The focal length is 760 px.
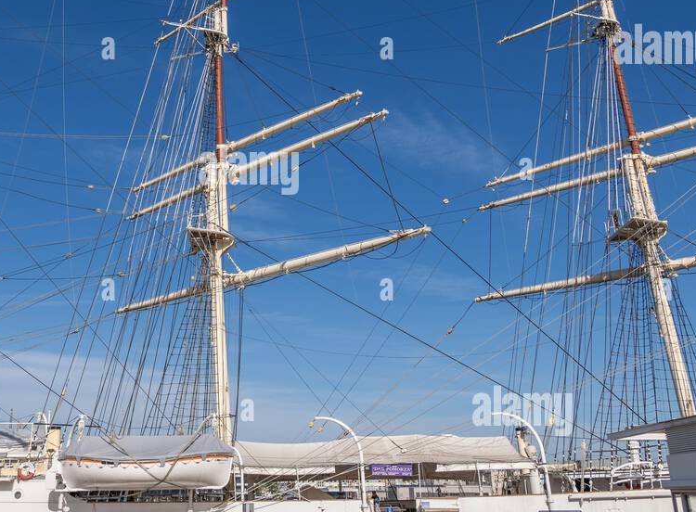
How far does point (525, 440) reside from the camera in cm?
3305

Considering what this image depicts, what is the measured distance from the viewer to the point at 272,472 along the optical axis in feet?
91.0

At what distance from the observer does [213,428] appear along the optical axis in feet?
93.8

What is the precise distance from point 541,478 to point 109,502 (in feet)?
51.3

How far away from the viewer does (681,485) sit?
51.9ft

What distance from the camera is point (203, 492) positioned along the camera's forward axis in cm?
2470

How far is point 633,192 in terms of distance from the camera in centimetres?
4032

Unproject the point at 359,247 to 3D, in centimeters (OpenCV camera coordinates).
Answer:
(42, -41, 3318)

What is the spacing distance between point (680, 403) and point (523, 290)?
9950mm

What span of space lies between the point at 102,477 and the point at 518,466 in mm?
15852

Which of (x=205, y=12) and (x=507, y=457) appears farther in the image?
(x=205, y=12)

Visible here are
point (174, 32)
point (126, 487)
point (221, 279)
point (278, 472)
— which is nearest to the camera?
point (126, 487)

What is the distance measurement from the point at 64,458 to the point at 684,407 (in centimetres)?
2602

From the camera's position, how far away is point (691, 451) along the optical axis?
15808 mm

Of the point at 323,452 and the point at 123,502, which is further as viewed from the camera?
the point at 323,452

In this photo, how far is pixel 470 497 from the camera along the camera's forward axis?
24121 mm

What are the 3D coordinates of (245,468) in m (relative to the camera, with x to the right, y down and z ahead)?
(-3.68, 7.50, 27.20)

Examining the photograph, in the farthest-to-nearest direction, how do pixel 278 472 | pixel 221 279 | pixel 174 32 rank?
pixel 174 32 > pixel 221 279 > pixel 278 472

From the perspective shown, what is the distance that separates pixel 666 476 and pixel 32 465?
81.4ft

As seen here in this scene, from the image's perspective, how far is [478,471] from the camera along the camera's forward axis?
30.6 m

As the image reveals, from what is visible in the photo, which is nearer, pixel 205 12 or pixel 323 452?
pixel 323 452

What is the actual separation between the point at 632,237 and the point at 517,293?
6.62m

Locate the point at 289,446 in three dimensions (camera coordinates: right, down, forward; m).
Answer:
(-2.42, 7.53, 30.72)
